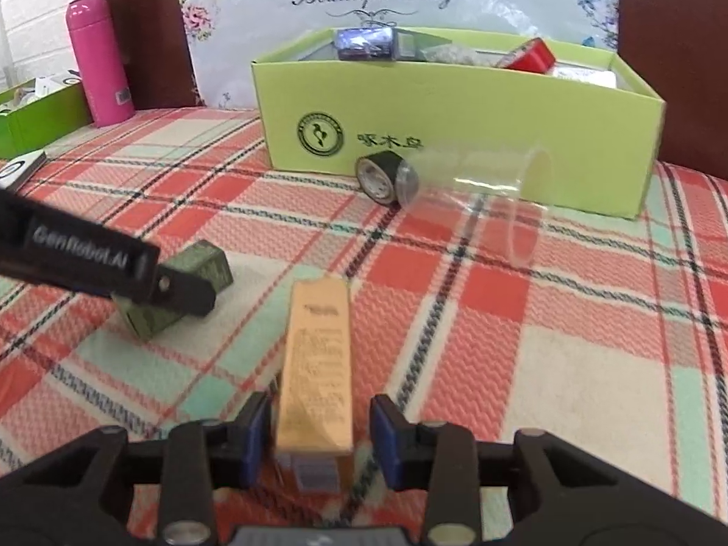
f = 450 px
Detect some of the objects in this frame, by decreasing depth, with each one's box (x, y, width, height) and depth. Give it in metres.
- black tape roll: [355, 150, 49, 56]; 0.280 m
- red tape roll: [496, 37, 60, 37]; 0.249 m
- bright green box: [252, 28, 413, 190]; 0.228 m
- small green box: [112, 240, 121, 102]; 0.222 m
- clear plastic cup: [394, 144, 158, 124]; 0.213 m
- orange cardboard box: [274, 277, 80, 216]; 0.112 m

